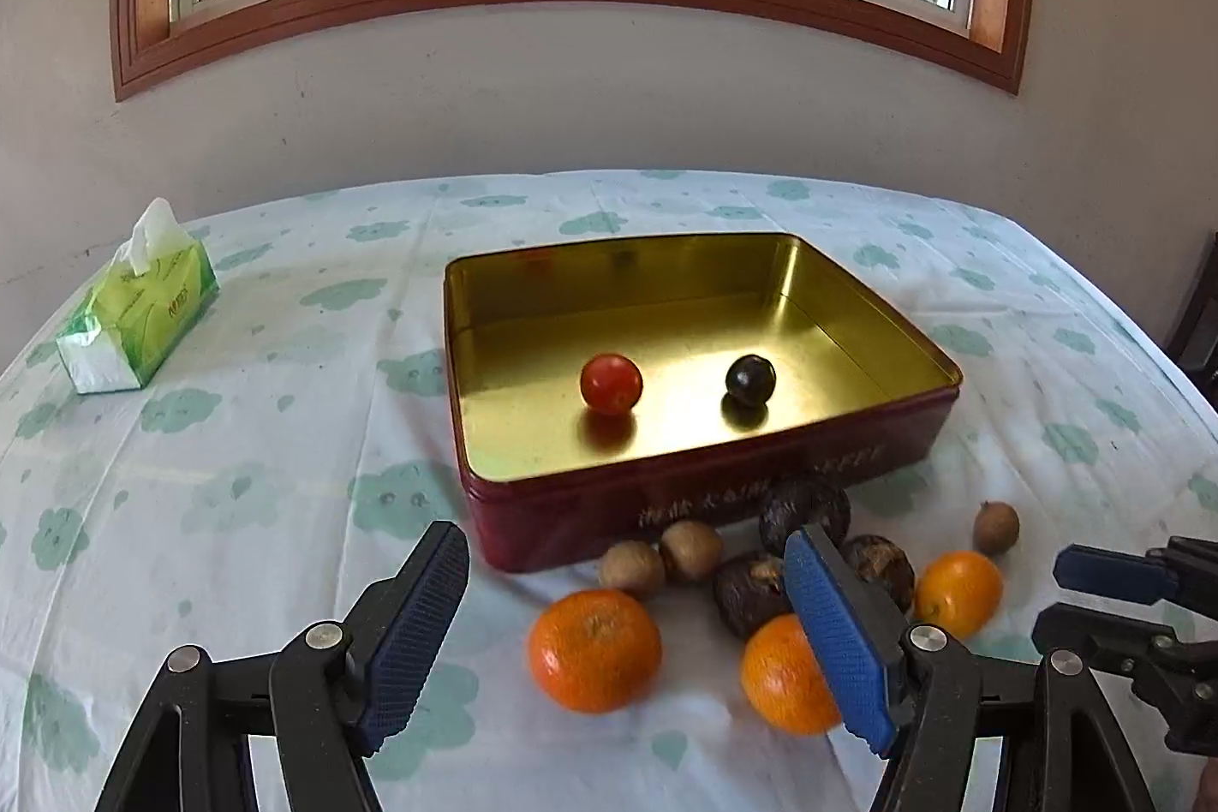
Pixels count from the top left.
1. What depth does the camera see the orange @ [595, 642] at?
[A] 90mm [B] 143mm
[B]
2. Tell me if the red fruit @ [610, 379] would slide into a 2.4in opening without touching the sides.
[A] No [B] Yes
[B]
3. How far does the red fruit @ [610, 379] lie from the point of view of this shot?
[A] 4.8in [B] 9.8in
[B]
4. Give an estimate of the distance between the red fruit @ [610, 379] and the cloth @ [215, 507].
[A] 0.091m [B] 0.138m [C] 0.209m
[C]
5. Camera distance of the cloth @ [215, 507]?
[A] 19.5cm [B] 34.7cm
[A]
